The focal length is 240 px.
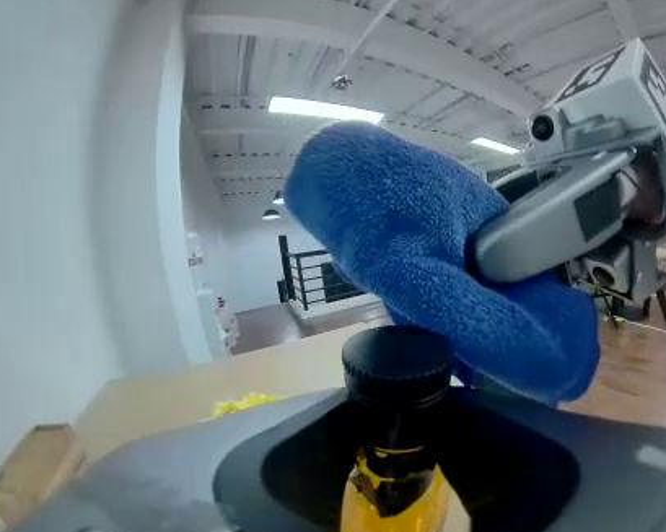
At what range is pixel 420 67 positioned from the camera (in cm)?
165.9

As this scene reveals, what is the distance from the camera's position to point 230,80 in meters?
2.242

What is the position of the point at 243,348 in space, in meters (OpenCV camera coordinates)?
(-1.031, 0.931, 2.734)

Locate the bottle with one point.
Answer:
(391, 492)

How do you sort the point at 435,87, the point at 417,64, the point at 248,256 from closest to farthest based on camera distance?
the point at 417,64
the point at 435,87
the point at 248,256

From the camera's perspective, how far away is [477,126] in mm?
3246

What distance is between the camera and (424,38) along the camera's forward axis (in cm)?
154.4

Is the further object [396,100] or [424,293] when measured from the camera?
[396,100]

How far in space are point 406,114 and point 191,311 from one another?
3555 mm

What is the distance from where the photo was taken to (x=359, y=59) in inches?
79.31

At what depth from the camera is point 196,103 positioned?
2544 millimetres

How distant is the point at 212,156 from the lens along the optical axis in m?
4.055

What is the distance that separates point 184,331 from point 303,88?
2757 mm

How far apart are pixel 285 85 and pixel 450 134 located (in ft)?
9.500

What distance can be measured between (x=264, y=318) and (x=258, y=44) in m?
3.470

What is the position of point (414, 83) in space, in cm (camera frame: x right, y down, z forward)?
(87.1, -216.6, 237.8)

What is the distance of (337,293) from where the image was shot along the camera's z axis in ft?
12.936

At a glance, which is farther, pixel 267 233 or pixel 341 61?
pixel 267 233
